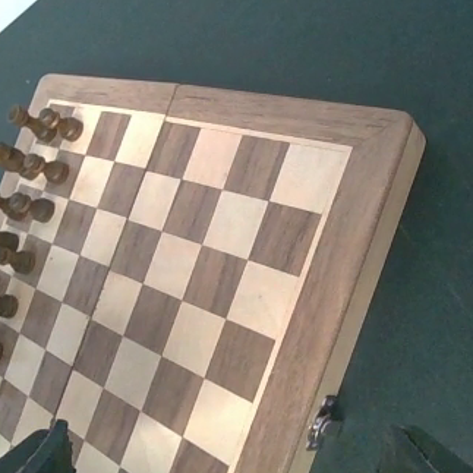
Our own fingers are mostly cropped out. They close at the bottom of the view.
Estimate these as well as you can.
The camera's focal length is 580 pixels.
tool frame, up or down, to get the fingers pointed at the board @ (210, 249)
down
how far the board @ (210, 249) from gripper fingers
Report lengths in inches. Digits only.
8.0
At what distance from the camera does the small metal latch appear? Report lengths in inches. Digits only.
9.9
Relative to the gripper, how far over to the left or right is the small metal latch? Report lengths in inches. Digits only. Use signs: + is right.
1.8
